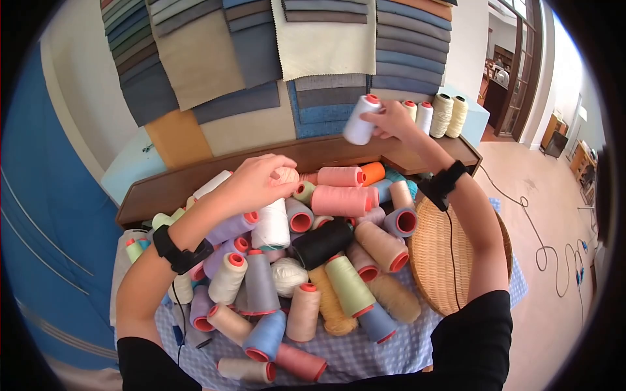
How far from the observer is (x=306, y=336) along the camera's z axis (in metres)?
0.29

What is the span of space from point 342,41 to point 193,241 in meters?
0.45

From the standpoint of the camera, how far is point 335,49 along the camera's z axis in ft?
1.12

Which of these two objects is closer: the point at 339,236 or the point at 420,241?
the point at 339,236

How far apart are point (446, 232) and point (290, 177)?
40.7 centimetres

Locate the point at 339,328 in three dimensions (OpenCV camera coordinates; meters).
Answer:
(0.057, 0.220, 0.276)

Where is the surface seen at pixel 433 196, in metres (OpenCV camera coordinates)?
(0.220, 0.002, 0.291)

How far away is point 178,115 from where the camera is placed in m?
0.43

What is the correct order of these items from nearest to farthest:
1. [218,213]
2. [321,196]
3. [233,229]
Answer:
[218,213] < [233,229] < [321,196]

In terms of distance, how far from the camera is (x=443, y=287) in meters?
0.32

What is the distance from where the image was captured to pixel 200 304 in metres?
0.30

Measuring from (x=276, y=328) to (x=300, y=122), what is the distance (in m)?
0.48

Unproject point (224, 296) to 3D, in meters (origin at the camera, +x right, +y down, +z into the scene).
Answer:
(-0.140, 0.177, 0.297)

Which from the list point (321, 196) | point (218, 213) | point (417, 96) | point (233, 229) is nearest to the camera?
point (218, 213)

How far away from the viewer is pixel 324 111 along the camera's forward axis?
1.618 feet

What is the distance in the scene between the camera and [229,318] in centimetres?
27.1

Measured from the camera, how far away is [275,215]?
33.7 cm

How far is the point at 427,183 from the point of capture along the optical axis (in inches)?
11.68

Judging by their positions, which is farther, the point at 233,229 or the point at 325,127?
the point at 325,127

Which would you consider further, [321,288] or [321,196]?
[321,196]

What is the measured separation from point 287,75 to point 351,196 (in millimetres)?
278

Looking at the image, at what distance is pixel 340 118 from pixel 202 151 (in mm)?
411

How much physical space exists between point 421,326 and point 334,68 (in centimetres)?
56.8
